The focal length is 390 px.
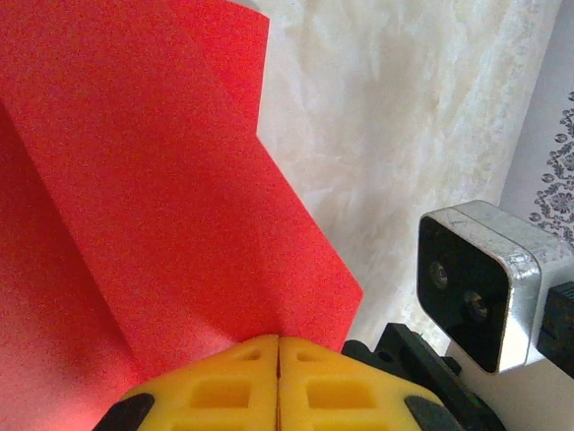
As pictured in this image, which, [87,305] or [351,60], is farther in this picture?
[351,60]

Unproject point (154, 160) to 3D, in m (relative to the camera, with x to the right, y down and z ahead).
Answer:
(-0.026, -0.011, 0.076)

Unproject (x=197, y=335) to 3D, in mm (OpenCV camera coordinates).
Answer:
(-21, 28, 90)

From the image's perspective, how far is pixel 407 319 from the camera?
0.31m

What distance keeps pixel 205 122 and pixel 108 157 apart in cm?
2.0

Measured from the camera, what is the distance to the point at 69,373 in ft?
0.27

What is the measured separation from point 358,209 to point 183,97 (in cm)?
12.0

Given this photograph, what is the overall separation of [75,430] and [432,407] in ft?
0.26

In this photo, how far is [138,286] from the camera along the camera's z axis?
0.08 metres

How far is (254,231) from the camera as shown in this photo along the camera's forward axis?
9.1 cm

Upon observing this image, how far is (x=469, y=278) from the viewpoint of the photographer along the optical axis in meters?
0.12

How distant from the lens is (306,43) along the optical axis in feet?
0.39

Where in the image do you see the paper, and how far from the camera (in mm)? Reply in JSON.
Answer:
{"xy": [146, 192], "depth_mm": 77}

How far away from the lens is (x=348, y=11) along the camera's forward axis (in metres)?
0.13

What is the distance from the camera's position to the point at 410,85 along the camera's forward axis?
7.44 inches

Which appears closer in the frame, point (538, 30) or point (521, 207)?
point (538, 30)

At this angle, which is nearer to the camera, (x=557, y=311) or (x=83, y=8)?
(x=83, y=8)

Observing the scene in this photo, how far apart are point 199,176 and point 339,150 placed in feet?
0.27
